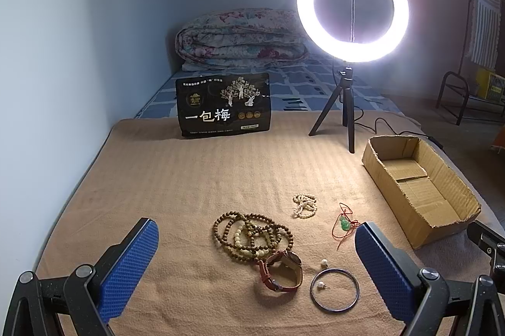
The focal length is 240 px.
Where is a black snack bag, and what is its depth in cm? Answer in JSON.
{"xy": [218, 105], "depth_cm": 57.5}
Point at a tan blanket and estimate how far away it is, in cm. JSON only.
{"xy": [201, 327], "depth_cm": 23.4}
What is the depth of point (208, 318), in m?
0.246
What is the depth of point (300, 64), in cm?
128.6
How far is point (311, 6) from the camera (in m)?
0.421
